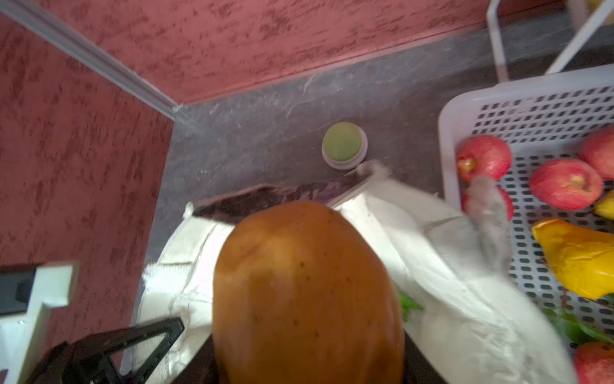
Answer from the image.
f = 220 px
The spot at 128,53 sits 50.9 cm from the camera.
Taking depth into account, the spot at 70,257 and the spot at 83,136 are 25.1 cm apart.
The spot at 522,299 has a depth from the camera of 13.9 cm.
The camera sees the spot at 70,257 at a depth of 45.6 cm.
The distance from the spot at 412,165 to the spot at 522,299 is 25.2 cm.
Behind the spot at 353,149, at a greater camera distance, sits the spot at 83,136, by 10.9 cm.
